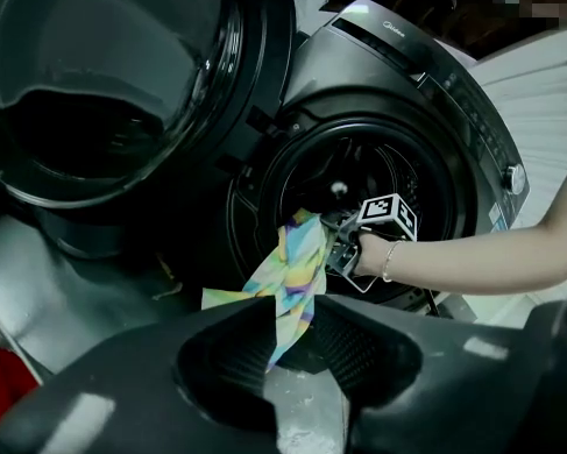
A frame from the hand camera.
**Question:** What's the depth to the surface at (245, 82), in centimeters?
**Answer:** Approximately 17.1 cm

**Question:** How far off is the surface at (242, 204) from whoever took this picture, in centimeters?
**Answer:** Approximately 34.2 cm

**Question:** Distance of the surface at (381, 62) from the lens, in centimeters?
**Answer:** Approximately 19.3 cm

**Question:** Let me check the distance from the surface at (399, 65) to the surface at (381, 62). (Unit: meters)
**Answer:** Approximately 0.035 m

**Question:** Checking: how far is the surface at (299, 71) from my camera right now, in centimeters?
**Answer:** Approximately 23.0 cm

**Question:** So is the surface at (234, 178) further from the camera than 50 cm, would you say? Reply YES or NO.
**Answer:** NO

